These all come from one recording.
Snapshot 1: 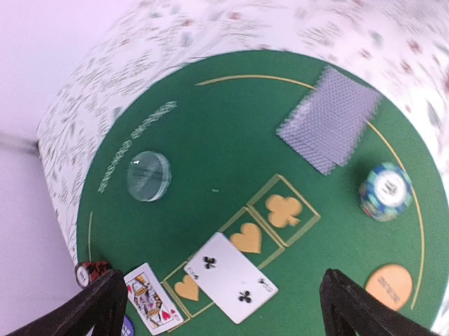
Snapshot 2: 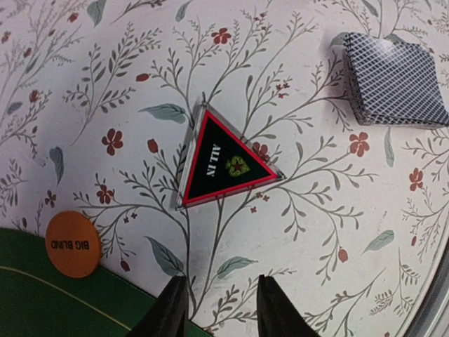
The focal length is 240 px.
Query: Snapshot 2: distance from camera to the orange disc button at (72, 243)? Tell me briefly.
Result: Somewhere near 5.5 in.
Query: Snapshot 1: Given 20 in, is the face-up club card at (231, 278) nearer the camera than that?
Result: Yes
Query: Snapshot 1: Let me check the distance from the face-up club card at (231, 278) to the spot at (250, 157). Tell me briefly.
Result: I'd say 4.9 in.
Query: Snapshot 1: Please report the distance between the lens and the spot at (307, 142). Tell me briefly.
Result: Its depth is about 8.5 in.
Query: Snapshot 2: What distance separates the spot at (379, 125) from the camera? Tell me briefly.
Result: The camera is 5.8 in from the spot at (379, 125).
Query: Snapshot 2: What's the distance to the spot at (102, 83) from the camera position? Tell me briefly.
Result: It's roughly 5.9 in from the lens.
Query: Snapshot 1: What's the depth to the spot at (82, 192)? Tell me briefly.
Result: 12.8 in or so.
